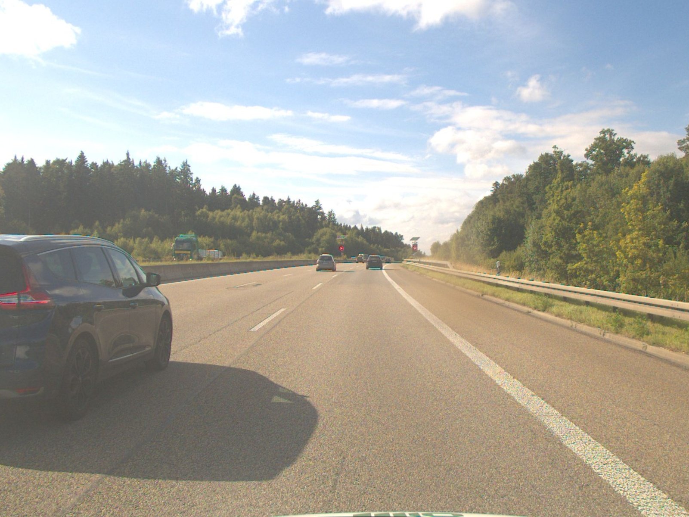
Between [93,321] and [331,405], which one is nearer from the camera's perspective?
[93,321]

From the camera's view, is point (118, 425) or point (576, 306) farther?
point (576, 306)

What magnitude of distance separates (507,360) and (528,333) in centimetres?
380

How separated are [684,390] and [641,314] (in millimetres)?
7498

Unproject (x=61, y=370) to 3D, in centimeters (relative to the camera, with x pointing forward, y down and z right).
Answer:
(589, 89, -235)

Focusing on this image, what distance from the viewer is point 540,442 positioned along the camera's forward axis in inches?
223

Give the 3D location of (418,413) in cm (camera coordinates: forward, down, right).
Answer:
(664, 141, 71)

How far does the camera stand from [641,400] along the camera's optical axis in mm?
7339

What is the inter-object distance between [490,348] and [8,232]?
25.5ft

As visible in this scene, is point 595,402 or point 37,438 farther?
point 595,402

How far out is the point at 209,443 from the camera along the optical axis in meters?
5.76

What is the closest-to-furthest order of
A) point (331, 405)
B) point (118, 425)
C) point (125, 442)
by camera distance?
point (125, 442)
point (118, 425)
point (331, 405)

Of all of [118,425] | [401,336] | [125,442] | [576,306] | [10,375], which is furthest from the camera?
[576,306]

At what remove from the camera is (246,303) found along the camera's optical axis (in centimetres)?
2151

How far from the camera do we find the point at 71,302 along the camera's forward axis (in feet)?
20.8

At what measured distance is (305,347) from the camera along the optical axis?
11457 mm

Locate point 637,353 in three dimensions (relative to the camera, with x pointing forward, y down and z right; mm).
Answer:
(10968, 1452, 4684)

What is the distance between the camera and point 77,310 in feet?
20.4

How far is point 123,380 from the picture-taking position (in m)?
7.49

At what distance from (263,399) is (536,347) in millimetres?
6007

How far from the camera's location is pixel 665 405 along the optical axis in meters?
7.23

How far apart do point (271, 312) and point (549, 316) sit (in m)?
7.43

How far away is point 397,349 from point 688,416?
523 cm
